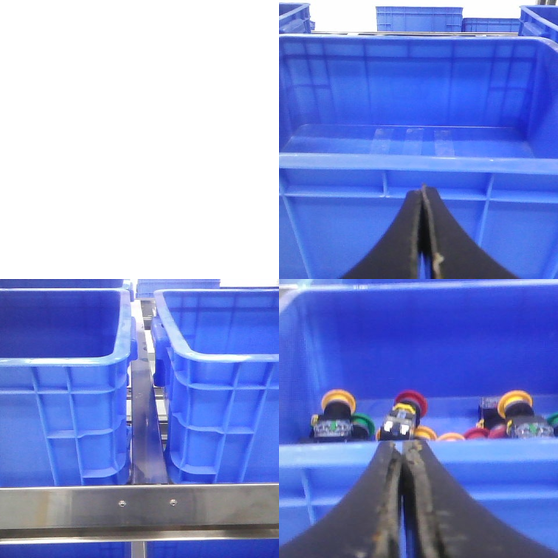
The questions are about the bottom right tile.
**How far in the gripper's pointing direction does the yellow button at (339, 401) lie beyond the fingertips (inches)? Round it. Just the number.**
11

**Relative to the hand, does the green button at (362, 424) fall on the left or right?**
left

**Would the tool's pointing direction hit within 2 in of the red button at (410, 402)? Reply YES or NO.**
NO

**Forward gap along the gripper's axis between gripper tips and the red button at (410, 402) (inches)? Round it. Just the number.**
10

**Which direction, left or right, aligns the end effector with the yellow button at (339, 401)?**
left

**Measured only along the gripper's pointing direction, how far away from the fingertips is the green button at (362, 424) (inches)? Round it. Just the number.**
10

